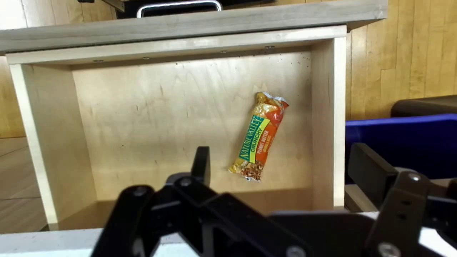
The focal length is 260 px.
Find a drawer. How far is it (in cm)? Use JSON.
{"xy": [127, 102], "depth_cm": 38.4}
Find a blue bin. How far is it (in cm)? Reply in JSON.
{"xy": [413, 141], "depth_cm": 62.5}
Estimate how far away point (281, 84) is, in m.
0.372
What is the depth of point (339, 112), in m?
0.286
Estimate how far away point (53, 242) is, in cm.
27.6
